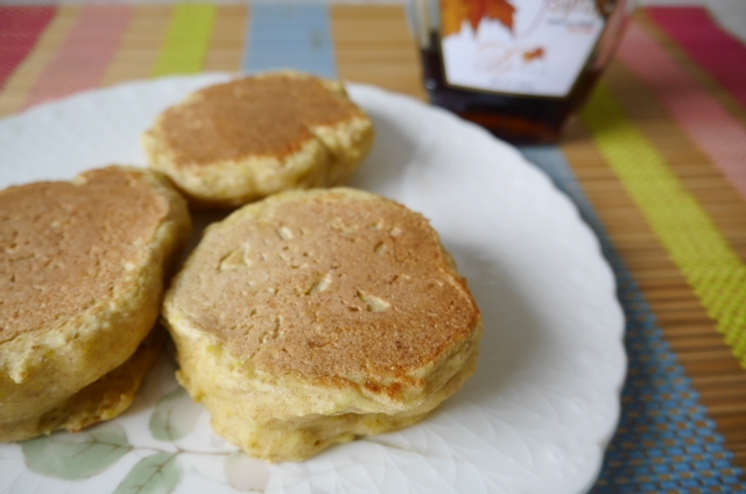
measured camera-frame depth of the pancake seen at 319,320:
18 cm
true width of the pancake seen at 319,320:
7 cm
